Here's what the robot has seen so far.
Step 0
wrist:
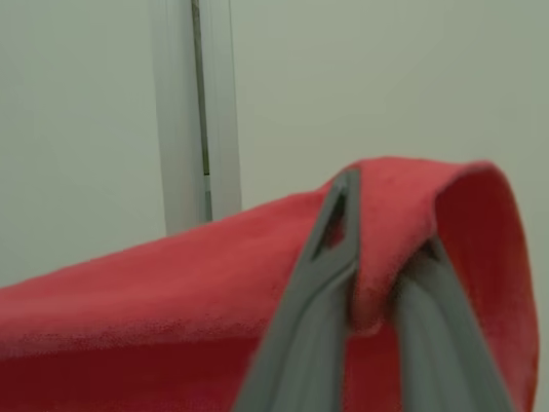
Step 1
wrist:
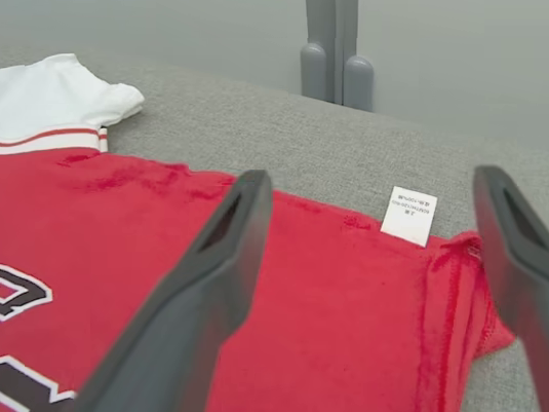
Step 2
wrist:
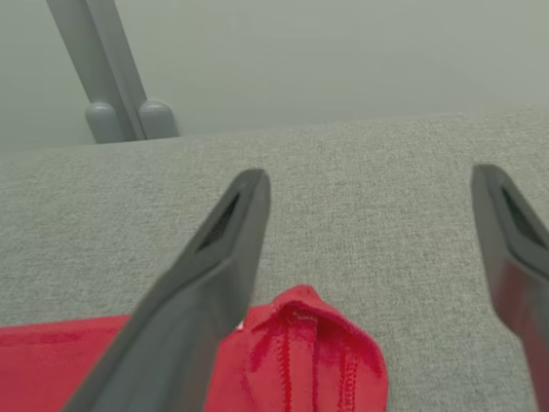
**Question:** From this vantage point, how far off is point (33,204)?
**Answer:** 30.9 centimeters

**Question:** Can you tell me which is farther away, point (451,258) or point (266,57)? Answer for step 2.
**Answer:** point (266,57)

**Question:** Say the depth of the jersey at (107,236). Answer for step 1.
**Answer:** 28.9 centimeters

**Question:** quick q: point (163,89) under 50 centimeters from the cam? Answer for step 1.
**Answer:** yes

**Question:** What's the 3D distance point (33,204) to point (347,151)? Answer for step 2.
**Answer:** 18.2 centimeters

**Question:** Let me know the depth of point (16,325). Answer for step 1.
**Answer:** 26.0 centimeters

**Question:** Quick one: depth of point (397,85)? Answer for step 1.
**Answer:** 67.2 centimeters

